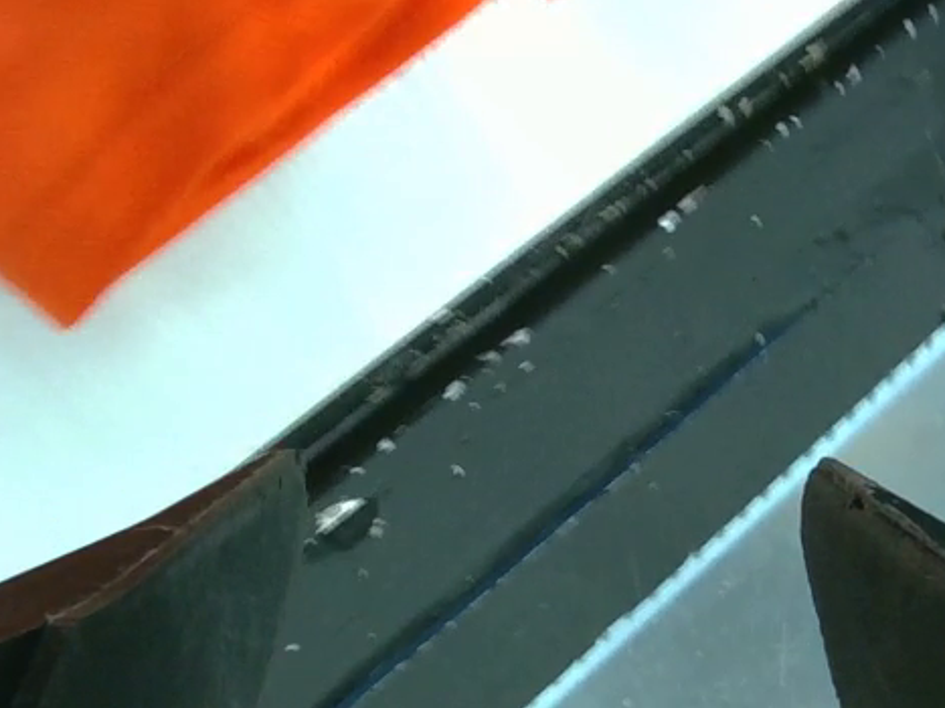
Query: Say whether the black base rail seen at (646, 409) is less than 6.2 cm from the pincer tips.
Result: no
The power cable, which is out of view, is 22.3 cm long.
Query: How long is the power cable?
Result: 22.3 cm
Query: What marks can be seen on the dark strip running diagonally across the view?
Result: It is dotted with small pale specks and chips.
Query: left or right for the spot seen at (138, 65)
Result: left
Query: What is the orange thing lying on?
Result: The orange thing is lying on a white surface.
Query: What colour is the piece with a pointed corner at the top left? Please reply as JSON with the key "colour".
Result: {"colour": "orange"}
